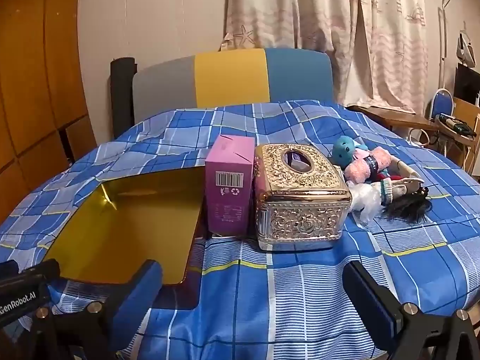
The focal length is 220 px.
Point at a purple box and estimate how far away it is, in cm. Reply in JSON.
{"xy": [229, 163], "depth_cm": 25.8}
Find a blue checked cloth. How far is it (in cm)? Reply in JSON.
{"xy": [270, 317], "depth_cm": 20.9}
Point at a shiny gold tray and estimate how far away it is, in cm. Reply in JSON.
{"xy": [131, 220], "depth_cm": 37.5}
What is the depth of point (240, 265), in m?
0.269
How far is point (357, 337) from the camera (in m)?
0.184
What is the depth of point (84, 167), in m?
0.690
